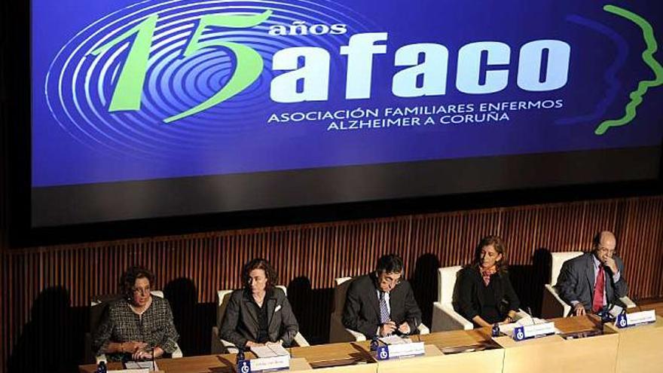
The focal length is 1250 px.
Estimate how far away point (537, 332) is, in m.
6.332
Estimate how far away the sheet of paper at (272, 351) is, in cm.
596.1
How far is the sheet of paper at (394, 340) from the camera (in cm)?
612.1
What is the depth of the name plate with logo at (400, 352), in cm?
599.2
